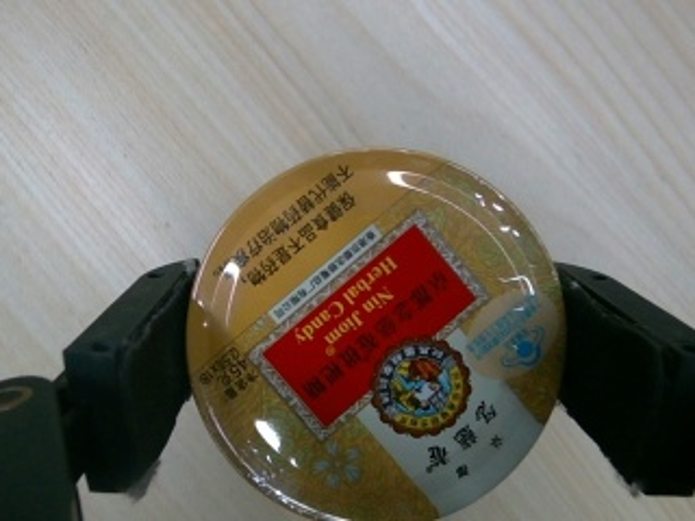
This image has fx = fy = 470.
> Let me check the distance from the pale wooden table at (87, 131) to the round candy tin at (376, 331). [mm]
120 mm
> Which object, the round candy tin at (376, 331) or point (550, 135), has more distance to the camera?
point (550, 135)
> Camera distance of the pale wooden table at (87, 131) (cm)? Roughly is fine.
14 cm
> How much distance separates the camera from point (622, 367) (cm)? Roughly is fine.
7 cm
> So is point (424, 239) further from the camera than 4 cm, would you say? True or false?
true
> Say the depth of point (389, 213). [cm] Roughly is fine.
8 cm
